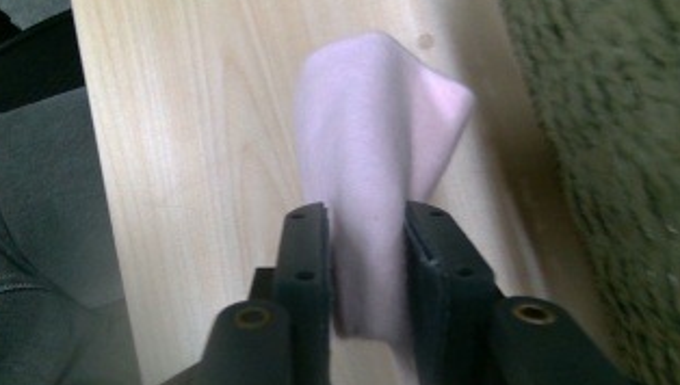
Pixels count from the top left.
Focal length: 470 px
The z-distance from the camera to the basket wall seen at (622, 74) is 10.3 cm.
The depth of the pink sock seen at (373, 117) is 12.9 cm.
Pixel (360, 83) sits 13.8 cm from the camera.
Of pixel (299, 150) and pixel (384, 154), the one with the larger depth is pixel (299, 150).
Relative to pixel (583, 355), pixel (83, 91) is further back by 28.3 cm.
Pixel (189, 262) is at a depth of 19.4 cm.
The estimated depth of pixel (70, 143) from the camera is 31.6 cm.
